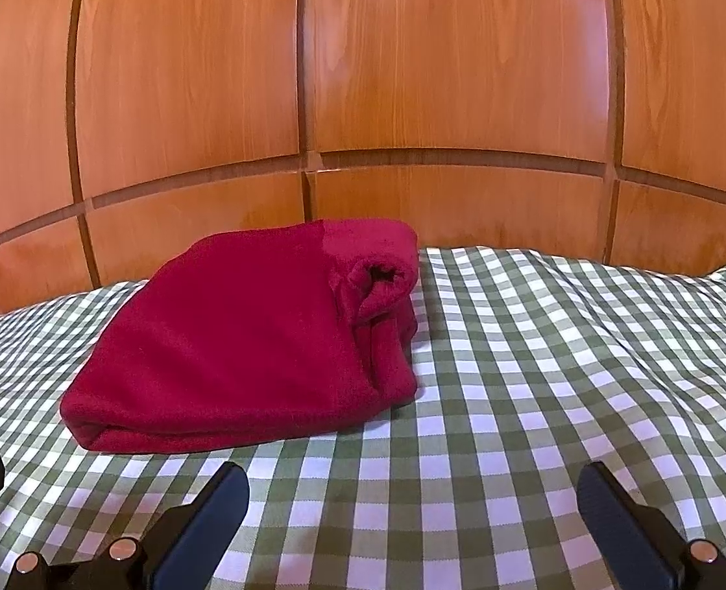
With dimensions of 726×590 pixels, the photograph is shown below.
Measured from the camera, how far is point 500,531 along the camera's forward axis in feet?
0.437

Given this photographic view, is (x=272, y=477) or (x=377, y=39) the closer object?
(x=272, y=477)

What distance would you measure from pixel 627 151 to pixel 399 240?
365 mm

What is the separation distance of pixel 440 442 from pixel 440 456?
10 millimetres

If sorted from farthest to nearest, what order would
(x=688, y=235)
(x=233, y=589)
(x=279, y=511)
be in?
(x=688, y=235) → (x=279, y=511) → (x=233, y=589)

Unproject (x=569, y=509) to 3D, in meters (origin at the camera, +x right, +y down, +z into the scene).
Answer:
(0.088, 0.090, 0.136)

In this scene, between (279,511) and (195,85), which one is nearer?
(279,511)

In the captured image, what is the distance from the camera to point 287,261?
28.0 cm

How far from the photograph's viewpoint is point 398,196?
0.474 meters

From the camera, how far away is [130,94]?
1.443 ft

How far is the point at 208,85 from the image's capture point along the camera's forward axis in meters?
0.436

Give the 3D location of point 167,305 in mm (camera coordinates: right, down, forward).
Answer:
(-125, 3, 234)

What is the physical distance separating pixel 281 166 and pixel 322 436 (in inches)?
14.64

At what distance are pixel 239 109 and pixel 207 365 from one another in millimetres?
374

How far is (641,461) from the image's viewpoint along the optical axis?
0.146m

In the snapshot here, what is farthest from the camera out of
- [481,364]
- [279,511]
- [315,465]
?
[481,364]

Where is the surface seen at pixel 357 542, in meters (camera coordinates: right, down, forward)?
(-0.004, 0.097, 0.136)

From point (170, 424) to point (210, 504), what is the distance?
0.390 feet

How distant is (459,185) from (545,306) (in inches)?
8.26

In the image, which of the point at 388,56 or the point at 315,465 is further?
the point at 388,56

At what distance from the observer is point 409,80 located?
16.49 inches

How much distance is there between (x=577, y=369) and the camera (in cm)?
23.2

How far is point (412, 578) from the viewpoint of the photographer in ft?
0.390
